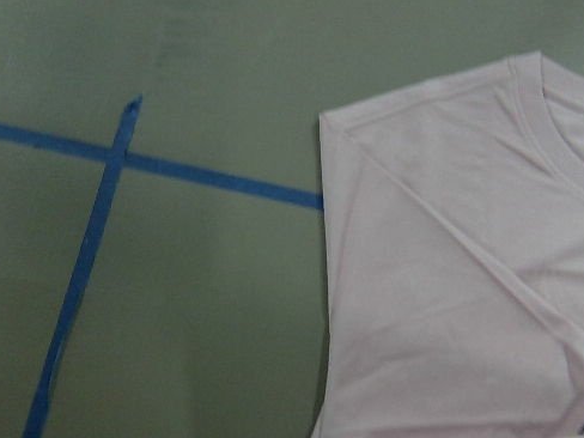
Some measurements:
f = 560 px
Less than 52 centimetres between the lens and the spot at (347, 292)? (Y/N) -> Y.
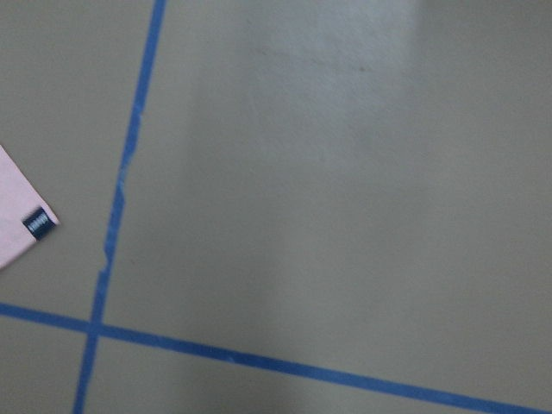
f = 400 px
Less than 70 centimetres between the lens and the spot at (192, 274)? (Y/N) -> Y.
